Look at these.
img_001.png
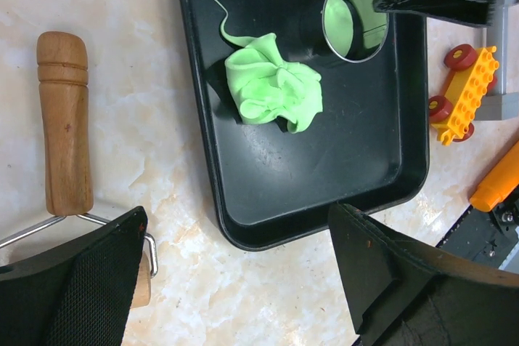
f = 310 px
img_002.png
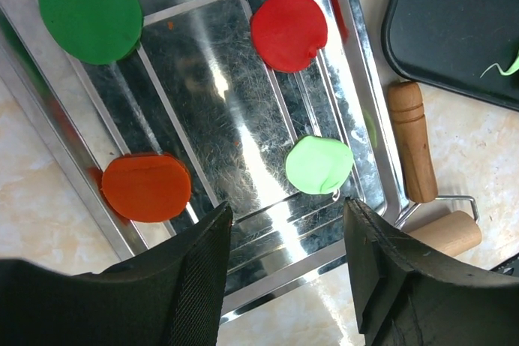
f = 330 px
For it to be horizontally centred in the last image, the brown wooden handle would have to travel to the left.
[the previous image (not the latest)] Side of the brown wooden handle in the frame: left.
